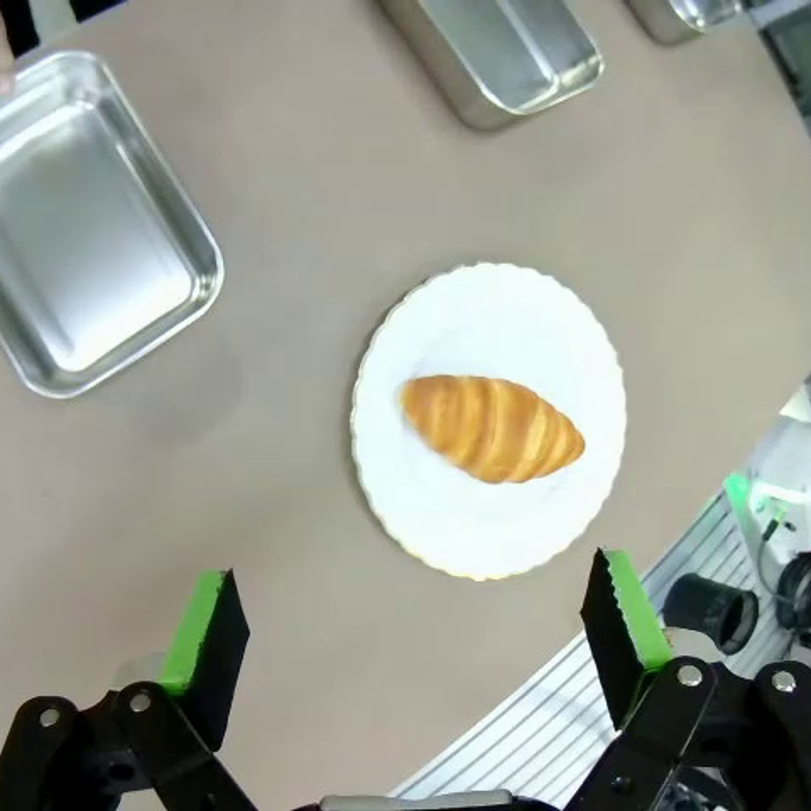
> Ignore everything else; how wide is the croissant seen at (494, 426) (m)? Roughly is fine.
0.07 m
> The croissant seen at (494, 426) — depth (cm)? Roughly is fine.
39 cm
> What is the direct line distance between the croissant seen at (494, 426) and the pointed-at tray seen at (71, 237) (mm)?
291 mm
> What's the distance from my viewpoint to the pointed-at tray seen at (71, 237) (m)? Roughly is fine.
0.33 m
